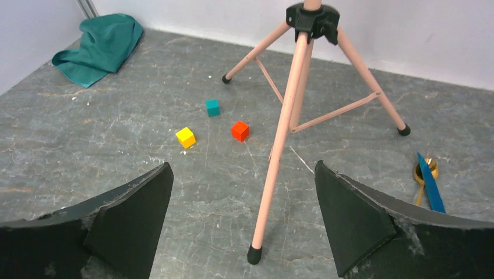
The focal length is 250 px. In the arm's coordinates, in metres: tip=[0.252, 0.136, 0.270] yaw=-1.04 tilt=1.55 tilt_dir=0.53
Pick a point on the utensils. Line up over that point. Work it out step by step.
Utensils: pixel (429, 183)
Spot straight below the gripper: (253, 264)
Offset right in the image ≈ 0.291 m
Offset up in the image ≈ 0.116 m
Image right, in the arm's axes = (cos(yaw), sin(yaw)) = (cos(-1.04), sin(-1.04)) = (0.506, -0.862)
Image up, in the arm's axes = (-sin(yaw), cos(yaw)) = (0.862, 0.506)
Move = offset right * image right + offset up * image up = 0.291 * (0.506, -0.862) + 0.116 * (0.862, 0.506) = (0.247, -0.192) m
Target = tip + move = (0.252, 0.136) + (0.247, -0.192) = (0.499, -0.056) m
Distance to move = sqrt(0.247^2 + (-0.192)^2) = 0.313 m
Lined up before moving (within 0.02 m)? 0.313 >= 0.02, so no
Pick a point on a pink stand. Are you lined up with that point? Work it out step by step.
Pink stand: pixel (279, 133)
Spot straight below the gripper: (253, 264)
Offset right in the image ≈ 0.038 m
Offset up in the image ≈ 0.116 m
Image right, in the arm's axes = (cos(yaw), sin(yaw)) = (cos(-1.04), sin(-1.04)) = (0.506, -0.862)
Image up, in the arm's axes = (-sin(yaw), cos(yaw)) = (0.862, 0.506)
Move = offset right * image right + offset up * image up = 0.038 * (0.506, -0.862) + 0.116 * (0.862, 0.506) = (0.119, 0.026) m
Target = tip + move = (0.252, 0.136) + (0.119, 0.026) = (0.371, 0.162) m
Distance to move = sqrt(0.119^2 + 0.026^2) = 0.122 m
Lined up (within 0.02 m)? 0.122 >= 0.02, so no
